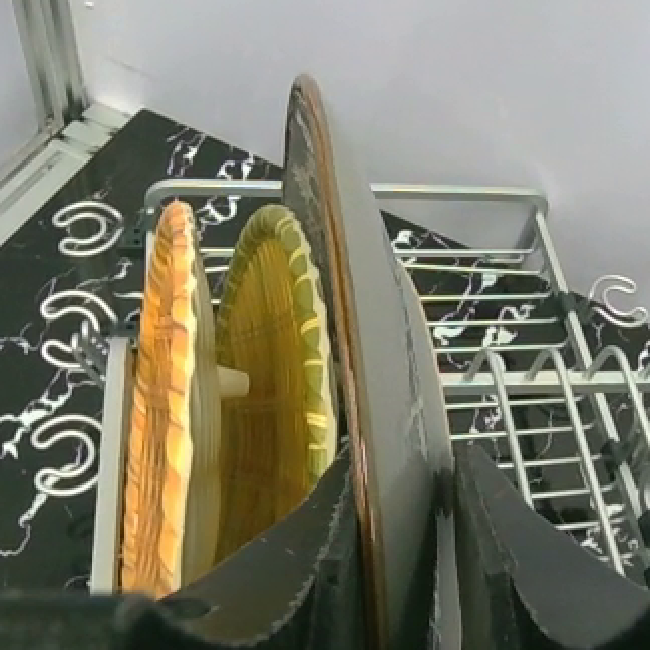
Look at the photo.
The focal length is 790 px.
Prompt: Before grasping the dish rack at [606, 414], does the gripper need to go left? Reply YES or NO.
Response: NO

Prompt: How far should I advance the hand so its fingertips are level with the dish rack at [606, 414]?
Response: 23.4 cm forward.

